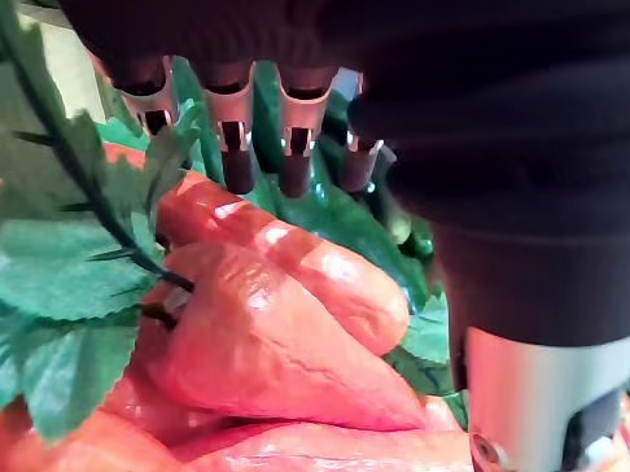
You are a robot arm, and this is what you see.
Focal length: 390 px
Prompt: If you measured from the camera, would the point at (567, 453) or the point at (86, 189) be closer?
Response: The point at (567, 453)

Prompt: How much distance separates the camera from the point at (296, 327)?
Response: 116 mm

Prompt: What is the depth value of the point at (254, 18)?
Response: 65 mm

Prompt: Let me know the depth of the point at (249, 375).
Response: 108 mm

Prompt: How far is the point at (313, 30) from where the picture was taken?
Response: 63 mm

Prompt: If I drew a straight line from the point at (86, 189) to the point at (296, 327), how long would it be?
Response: 74 mm

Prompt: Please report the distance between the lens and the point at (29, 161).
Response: 105 mm

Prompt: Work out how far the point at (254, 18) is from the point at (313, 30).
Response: 10 mm

